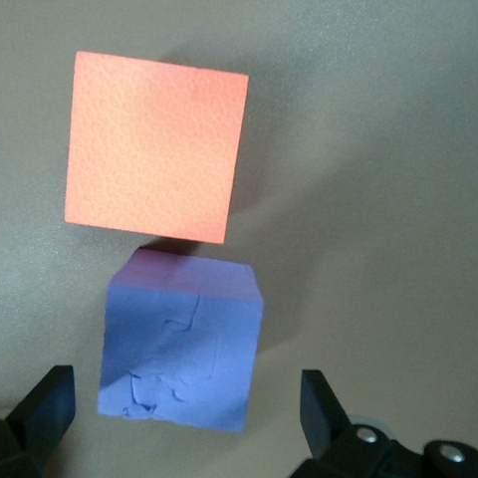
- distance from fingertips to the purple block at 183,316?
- 36mm
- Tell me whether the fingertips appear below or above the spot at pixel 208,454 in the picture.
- above
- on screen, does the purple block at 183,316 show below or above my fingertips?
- above
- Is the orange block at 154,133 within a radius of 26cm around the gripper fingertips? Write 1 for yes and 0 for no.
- 1
